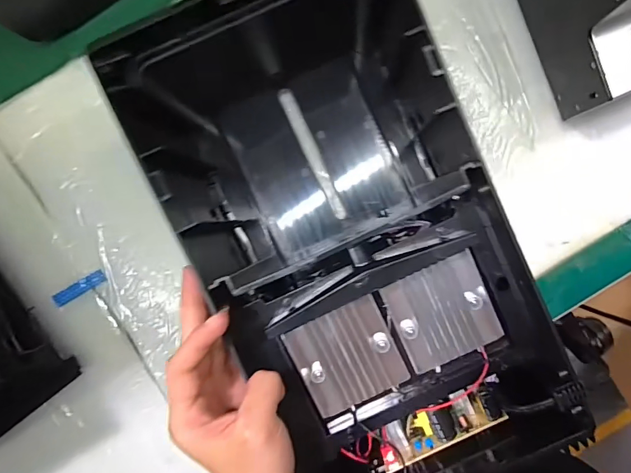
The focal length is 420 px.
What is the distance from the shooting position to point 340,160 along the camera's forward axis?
393 millimetres

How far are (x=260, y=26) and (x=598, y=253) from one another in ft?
1.239

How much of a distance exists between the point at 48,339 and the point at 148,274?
3.76 inches

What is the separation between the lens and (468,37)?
384 mm

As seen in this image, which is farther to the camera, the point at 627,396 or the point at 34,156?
the point at 627,396

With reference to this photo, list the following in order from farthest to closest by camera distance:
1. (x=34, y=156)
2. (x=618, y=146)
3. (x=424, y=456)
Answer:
(x=34, y=156)
(x=618, y=146)
(x=424, y=456)

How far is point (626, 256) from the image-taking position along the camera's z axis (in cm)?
38.4

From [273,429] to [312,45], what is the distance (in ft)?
1.017

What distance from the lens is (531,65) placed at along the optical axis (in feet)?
1.239

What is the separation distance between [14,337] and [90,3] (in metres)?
0.289

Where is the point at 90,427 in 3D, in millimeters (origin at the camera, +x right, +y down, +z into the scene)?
(-207, 181, 423)

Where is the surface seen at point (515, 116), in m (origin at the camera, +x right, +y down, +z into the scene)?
(0.190, -0.112, 0.382)

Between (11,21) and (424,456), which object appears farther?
(11,21)

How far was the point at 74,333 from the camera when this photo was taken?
41.1 cm

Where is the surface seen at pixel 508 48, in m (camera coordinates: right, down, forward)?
(0.181, -0.173, 0.380)

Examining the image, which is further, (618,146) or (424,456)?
(618,146)

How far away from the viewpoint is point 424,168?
37.1 cm

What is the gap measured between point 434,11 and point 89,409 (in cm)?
48.8

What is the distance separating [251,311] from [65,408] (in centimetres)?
24.3

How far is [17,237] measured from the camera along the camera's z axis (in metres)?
0.401

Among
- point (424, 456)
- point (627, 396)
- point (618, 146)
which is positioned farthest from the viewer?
point (627, 396)

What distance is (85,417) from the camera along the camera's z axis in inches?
16.63

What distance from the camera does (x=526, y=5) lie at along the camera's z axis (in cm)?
36.7
